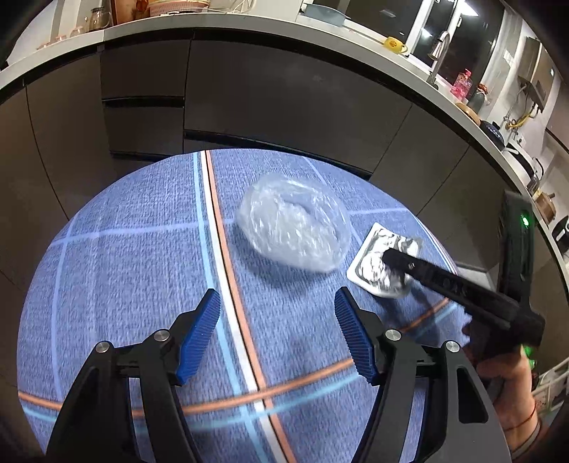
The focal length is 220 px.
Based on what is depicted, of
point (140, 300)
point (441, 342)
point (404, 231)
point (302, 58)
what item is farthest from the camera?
point (302, 58)

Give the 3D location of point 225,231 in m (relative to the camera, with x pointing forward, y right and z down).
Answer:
(0.201, -0.051, -0.007)

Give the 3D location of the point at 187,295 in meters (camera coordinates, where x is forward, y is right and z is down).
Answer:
(0.155, -0.071, 0.043)

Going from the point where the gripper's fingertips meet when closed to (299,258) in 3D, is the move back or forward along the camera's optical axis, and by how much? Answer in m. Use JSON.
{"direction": "forward", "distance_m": 0.032}

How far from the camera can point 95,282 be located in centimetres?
13.3

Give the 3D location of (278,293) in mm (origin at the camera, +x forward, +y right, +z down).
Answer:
(176, -1, 44)

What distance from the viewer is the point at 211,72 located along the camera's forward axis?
0.467 meters

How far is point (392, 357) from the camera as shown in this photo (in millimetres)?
56

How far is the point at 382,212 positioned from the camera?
0.943ft

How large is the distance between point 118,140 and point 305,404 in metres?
0.947

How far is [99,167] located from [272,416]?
94.0 centimetres

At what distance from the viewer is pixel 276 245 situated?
15.3cm

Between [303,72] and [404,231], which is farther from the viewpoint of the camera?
[303,72]

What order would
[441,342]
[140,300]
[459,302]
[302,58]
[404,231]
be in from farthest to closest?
1. [302,58]
2. [404,231]
3. [441,342]
4. [140,300]
5. [459,302]

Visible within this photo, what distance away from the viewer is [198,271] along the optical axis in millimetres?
170

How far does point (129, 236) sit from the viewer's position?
167mm

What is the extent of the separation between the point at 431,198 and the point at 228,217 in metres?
0.932

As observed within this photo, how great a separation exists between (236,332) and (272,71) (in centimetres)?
62.2

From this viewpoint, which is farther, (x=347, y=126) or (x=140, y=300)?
(x=347, y=126)

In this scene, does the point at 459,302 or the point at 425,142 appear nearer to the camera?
the point at 459,302

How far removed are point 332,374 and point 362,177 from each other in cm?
73.3

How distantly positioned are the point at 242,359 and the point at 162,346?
91 millimetres

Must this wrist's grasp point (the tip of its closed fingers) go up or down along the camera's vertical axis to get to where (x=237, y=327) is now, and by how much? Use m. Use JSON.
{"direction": "down", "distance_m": 0.030}

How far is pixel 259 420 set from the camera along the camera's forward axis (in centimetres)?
11.1

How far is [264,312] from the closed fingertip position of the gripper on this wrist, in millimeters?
41

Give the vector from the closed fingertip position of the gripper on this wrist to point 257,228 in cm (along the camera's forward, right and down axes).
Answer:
(2.7, -1.6, -4.3)

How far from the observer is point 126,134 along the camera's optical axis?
598mm
